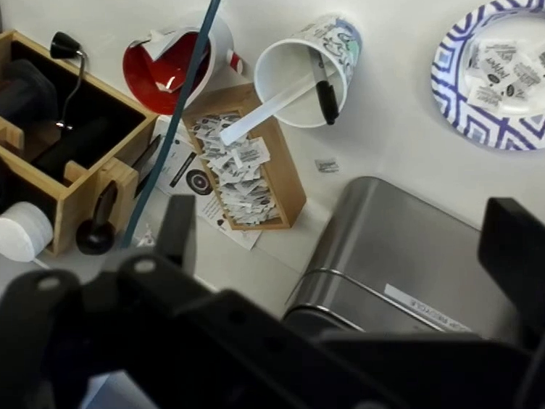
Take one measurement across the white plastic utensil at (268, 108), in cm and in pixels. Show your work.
True span ≈ 10.6 cm
Edges: (221, 140), (314, 78)
Apparent span = √((314 − 221)² + (140 − 78)²) = 112 px
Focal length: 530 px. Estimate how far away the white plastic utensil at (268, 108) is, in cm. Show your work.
Distance = focal length × true span ÷ apparent span = 530 × 10.6 ÷ 112 = 50.2 cm
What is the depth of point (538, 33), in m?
0.472
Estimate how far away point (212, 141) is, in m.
0.627
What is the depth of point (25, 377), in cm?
8.3
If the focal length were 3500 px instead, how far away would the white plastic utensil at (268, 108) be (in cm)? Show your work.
Distance = focal length × true span ÷ apparent span = 3500 × 10.6 ÷ 112 = 331.2 cm
